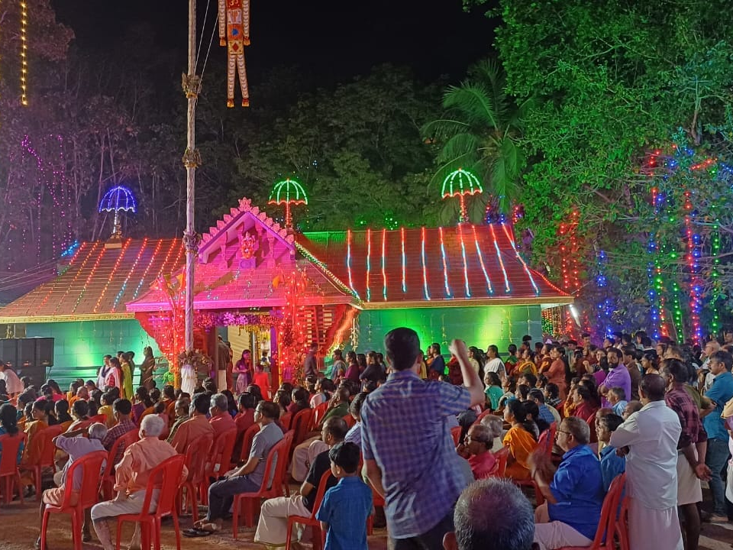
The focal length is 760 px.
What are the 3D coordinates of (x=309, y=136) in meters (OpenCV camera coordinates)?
(-2.43, -5.92, 32.57)

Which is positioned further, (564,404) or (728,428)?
(564,404)

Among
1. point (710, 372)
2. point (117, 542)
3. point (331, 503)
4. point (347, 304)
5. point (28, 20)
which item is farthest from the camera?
point (28, 20)

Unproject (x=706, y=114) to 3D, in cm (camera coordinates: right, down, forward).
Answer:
(812, -384, 1829)

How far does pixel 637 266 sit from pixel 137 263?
524 inches

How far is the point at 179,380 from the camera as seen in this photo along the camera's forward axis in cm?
1644

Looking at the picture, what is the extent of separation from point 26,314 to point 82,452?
13223 millimetres

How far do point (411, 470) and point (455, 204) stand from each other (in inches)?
1010

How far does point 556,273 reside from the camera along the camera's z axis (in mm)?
23315

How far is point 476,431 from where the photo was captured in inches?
245

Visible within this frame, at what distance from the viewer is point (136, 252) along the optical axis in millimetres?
21850

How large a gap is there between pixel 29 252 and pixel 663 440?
32856mm

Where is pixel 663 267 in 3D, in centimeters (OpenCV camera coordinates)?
(742, -18, 1910)

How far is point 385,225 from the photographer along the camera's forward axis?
31.5 metres

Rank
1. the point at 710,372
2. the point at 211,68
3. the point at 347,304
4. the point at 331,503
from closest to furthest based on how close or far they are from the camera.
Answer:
the point at 331,503 → the point at 710,372 → the point at 347,304 → the point at 211,68

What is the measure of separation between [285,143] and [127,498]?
2708 cm

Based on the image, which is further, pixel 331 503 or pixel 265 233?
pixel 265 233

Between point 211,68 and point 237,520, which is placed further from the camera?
point 211,68

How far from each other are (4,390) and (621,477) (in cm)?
1060

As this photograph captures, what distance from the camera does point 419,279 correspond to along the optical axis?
19407 mm

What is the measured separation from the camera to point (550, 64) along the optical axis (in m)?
21.1

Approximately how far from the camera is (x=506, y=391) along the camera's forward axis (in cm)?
1048

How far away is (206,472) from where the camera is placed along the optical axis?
845 centimetres
